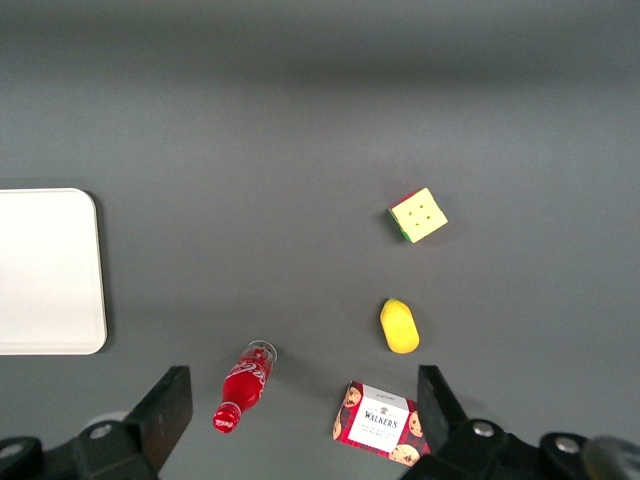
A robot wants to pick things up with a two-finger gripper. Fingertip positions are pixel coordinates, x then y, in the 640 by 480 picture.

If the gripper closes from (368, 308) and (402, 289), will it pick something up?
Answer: No

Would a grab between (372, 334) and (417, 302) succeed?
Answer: Yes

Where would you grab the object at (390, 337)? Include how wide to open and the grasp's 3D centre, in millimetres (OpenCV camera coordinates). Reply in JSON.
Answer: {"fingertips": [[376, 330], [417, 317]], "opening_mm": 65, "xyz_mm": [110, 127, 586]}

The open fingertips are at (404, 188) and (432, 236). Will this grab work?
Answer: Yes

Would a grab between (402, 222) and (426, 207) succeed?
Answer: No

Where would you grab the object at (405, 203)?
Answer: [[392, 229], [437, 200]]

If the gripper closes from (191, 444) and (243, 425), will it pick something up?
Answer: No

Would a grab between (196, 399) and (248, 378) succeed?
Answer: No

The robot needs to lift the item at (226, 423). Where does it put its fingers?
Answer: [[203, 399], [260, 406]]

